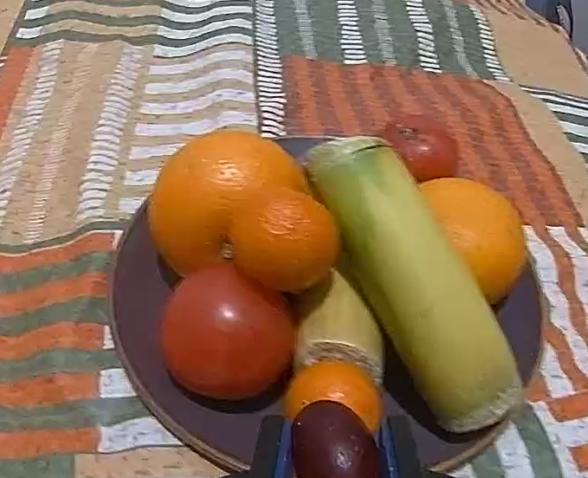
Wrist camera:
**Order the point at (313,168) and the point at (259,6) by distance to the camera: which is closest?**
The point at (313,168), by the look of it.

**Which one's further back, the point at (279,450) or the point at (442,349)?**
The point at (442,349) is farther.

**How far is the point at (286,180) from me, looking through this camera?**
Somewhere near 205 mm.

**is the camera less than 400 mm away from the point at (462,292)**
Yes.

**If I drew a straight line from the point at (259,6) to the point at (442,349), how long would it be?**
Around 354 mm.

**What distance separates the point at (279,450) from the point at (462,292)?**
Close to 104 mm.

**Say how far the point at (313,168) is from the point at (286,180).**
Approximately 19 mm.

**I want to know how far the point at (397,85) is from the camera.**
Its depth is about 383 mm.

